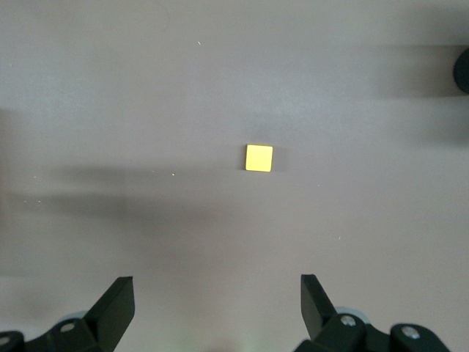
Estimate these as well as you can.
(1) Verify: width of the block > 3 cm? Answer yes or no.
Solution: Yes
